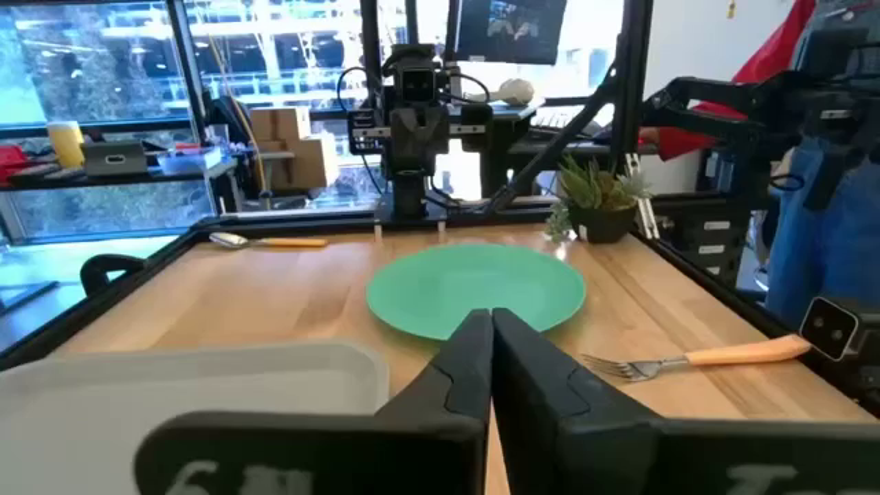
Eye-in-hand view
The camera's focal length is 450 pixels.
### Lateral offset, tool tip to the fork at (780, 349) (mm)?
Right by 283 mm

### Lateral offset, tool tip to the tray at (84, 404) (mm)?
Left by 313 mm

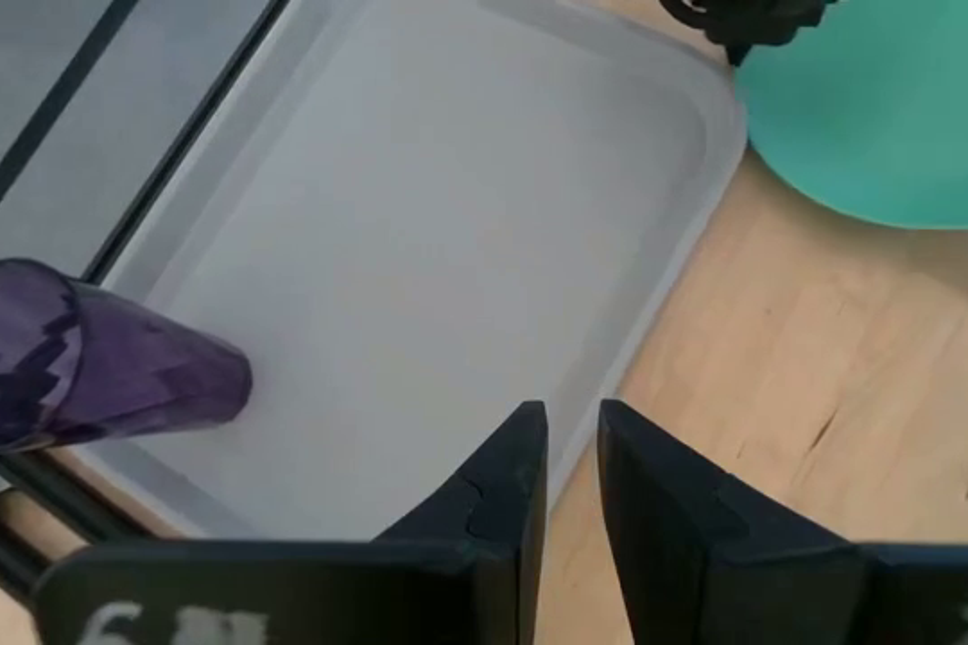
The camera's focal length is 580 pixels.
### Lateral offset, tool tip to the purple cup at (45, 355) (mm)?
Left by 256 mm

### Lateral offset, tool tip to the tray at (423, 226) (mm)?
Left by 74 mm

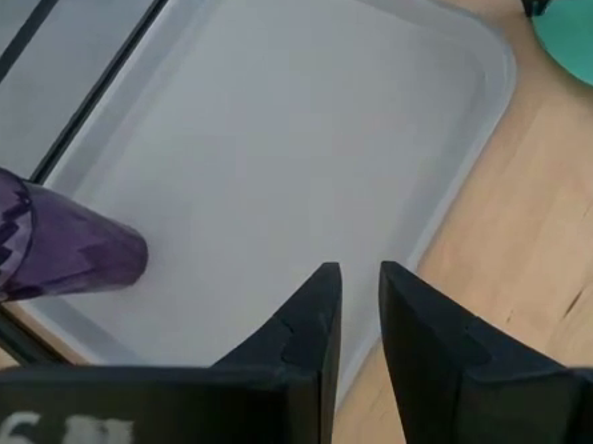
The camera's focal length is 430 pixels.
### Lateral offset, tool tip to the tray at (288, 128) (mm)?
Left by 37 mm

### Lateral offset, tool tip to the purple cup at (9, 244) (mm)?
Left by 235 mm

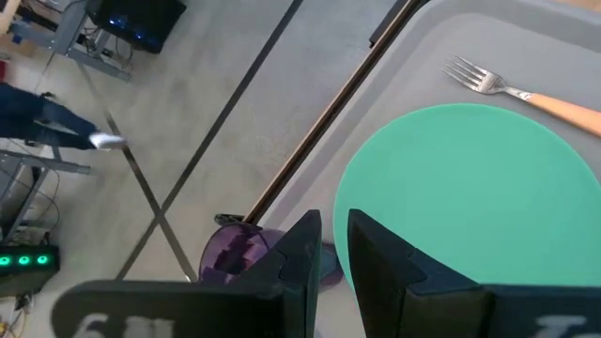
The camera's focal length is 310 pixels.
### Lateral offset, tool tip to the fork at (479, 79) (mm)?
Right by 184 mm

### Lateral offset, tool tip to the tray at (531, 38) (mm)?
Right by 228 mm

